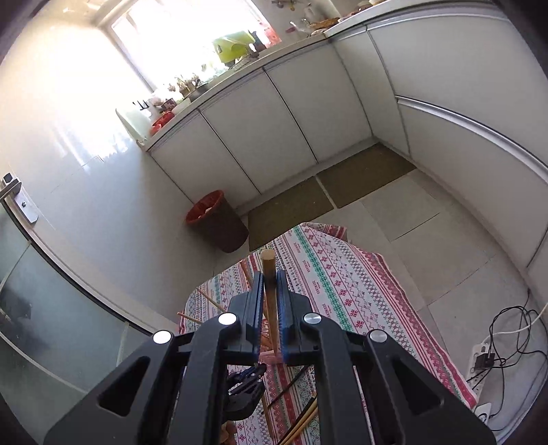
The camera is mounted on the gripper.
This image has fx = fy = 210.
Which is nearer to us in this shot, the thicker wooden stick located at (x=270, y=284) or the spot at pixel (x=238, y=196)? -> the thicker wooden stick located at (x=270, y=284)
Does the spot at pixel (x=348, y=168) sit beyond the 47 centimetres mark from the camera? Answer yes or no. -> yes
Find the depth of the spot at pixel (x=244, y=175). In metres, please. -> 1.224 metres
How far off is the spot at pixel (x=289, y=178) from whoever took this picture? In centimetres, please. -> 126.8 centimetres
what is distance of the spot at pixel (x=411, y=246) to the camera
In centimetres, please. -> 64.3 centimetres
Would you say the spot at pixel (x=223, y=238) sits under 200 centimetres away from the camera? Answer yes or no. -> yes
